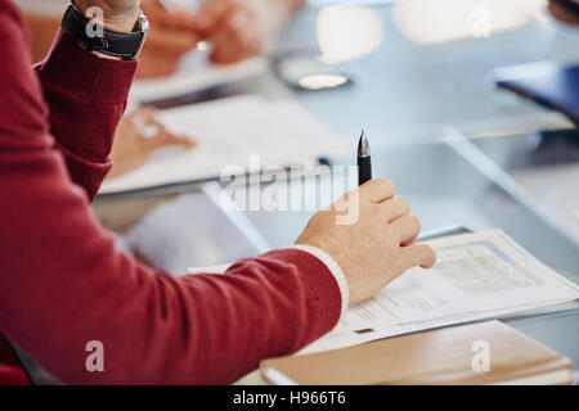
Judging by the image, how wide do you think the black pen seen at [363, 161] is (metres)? roughly 0.011 m
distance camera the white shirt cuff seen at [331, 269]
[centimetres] roughly 100.2 cm
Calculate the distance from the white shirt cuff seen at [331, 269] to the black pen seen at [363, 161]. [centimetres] roughly 13.0 cm
